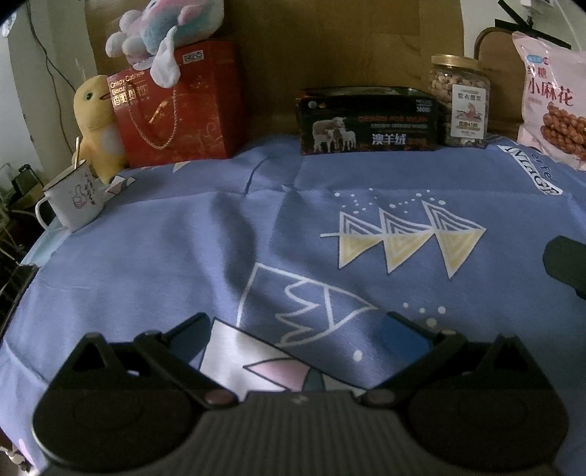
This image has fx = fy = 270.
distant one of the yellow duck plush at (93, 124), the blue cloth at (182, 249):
yellow duck plush
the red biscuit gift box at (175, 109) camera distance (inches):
13.1
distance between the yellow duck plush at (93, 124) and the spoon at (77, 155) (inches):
3.1
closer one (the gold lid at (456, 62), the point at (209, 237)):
point at (209, 237)
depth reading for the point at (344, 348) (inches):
5.6
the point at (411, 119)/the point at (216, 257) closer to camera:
point at (216, 257)
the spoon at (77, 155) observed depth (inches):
12.0
